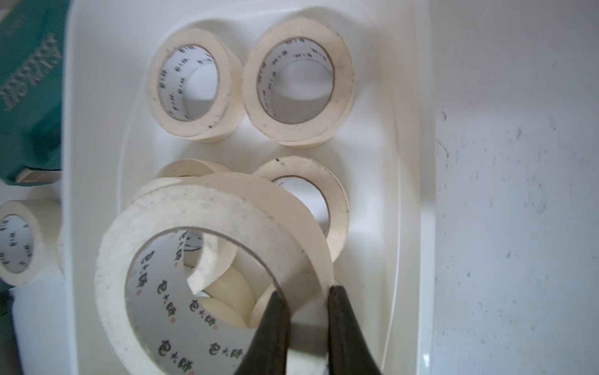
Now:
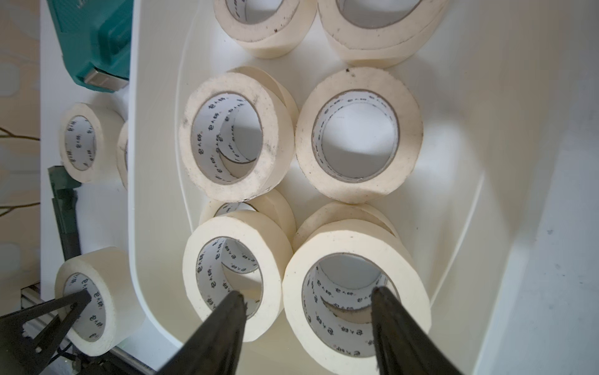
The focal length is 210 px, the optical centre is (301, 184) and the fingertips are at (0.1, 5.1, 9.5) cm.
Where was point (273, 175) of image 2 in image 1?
[219, 267]
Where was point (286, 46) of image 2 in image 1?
[223, 134]
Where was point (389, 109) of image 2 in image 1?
[318, 190]
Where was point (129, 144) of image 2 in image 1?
[65, 249]
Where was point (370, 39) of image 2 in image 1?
[292, 133]
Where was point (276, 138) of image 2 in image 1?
[215, 236]
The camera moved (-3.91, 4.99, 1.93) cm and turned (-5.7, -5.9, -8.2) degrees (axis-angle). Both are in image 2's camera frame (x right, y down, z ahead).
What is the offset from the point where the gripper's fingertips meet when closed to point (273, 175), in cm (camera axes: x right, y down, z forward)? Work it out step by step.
Same point in image 1: (219, 267)
Lens distortion: small, but non-square pixels can throw off triangulation
Estimated depth ≈ 19.2 cm
Right of the camera = (x - centre x) × depth / focal length = (273 - 301) × 19.2 / 210 = -2.6 cm
Down from the camera = (y - centre y) × depth / focal length = (175 - 184) × 19.2 / 210 = -0.8 cm
Offset = (right, down, depth) - fingertips = (-2.6, -0.8, 19.2) - (0.1, 5.1, 9.5) = (-2.7, -5.9, 9.7) cm
Between the fingers? no
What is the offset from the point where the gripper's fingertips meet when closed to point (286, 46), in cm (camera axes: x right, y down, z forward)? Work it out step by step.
Same point in image 1: (223, 134)
Lens distortion: small, but non-square pixels can throw off triangulation
Estimated depth ≈ 22.9 cm
Right of the camera ≈ -1.7 cm
Down from the camera ≈ -14.0 cm
Offset = (right, down, depth) - fingertips = (-1.7, -14.0, 22.9) - (0.1, 5.1, 9.5) = (-1.8, -19.1, 13.4) cm
Between the fingers? no
